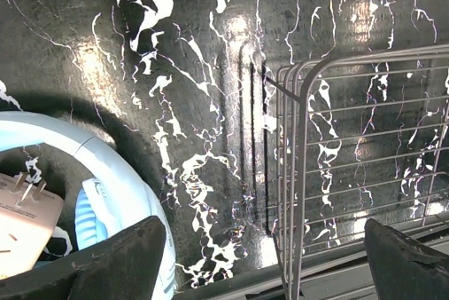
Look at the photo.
### Say whether the arm needs to shift left or right to align with the beige cube plug at (22, 211). Tell me briefly.
The beige cube plug at (22, 211)? left.

### Say whether the arm needs to shift left or right to align with the dish rack at (399, 138). Tell me briefly.
The dish rack at (399, 138)? right.

### Would a 0.1 meters advance of the TCP along its approach vector fall short of the dish rack at (399, 138)?
yes

### how far forward must the claw go to be level with the beige cube plug at (22, 211)
(Unit: m) No need to be exact. Tell me briefly.
Estimated 0.06 meters.

